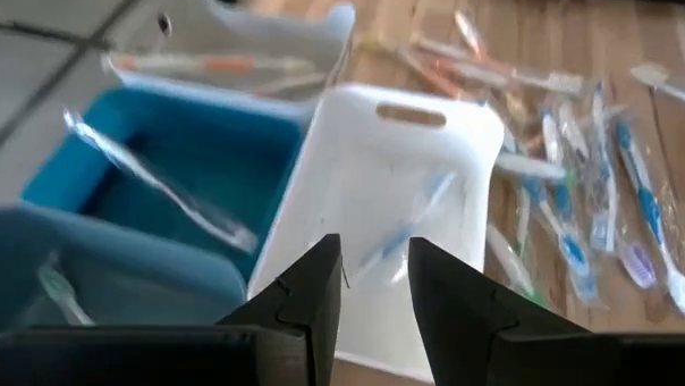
How far does the spot at 169,42 lie from the point of view of this shot? Round it. Its depth is about 37 cm.
Are the camera and the white bin seen at 352,203 separated by more than 20 cm? Yes.
Is the spot at 51,58 more remote from the camera than the spot at 650,310? Yes.
Camera-wise, the spot at 614,23 or the spot at 480,233, which is closer? It looks like the spot at 480,233 is nearer.
Tell me if the spot at 258,49 is nearer to the camera than 70 cm. Yes.
